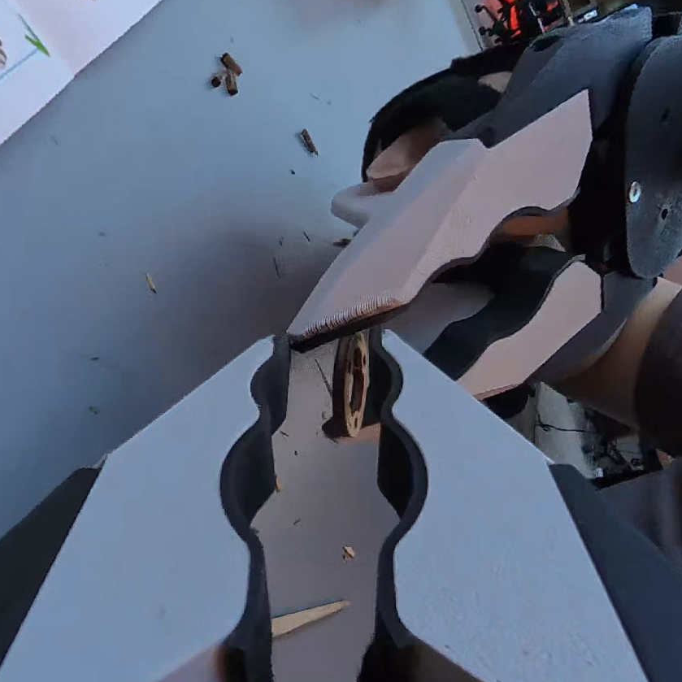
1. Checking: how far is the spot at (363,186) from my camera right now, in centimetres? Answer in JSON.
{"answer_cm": 20.2}
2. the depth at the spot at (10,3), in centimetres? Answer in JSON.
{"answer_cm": 16.6}
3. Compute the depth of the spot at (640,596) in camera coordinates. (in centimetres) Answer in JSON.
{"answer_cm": 7.3}
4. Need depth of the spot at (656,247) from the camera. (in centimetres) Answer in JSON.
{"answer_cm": 21.7}
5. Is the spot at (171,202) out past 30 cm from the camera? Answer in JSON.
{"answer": false}
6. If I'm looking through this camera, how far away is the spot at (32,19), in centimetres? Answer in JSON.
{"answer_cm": 17.1}
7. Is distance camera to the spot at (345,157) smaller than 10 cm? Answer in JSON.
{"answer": false}
